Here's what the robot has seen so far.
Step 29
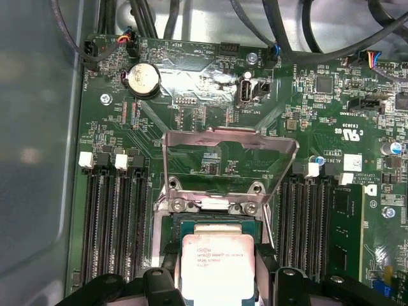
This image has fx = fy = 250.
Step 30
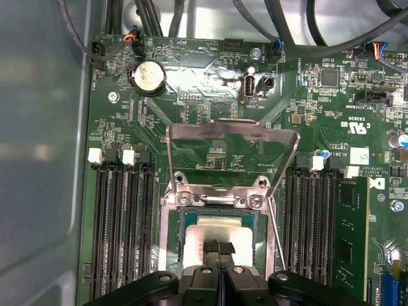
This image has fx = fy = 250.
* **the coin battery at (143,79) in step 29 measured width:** 1.0 inches.
